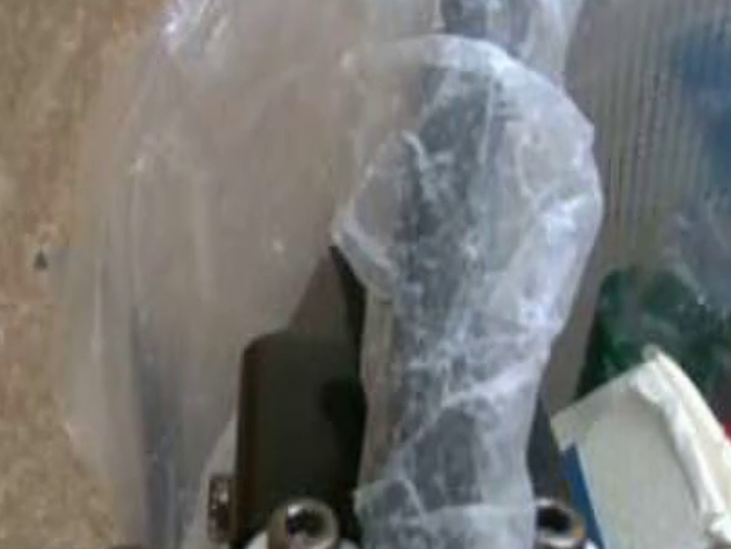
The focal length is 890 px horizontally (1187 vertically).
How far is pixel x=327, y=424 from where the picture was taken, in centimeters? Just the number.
11.4
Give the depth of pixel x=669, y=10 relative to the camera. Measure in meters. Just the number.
0.196
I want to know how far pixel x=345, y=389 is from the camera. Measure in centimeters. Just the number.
11.7
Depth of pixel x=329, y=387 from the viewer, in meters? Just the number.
0.117
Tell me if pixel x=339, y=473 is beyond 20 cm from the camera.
No
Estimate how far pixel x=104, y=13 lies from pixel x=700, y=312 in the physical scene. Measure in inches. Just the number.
14.6
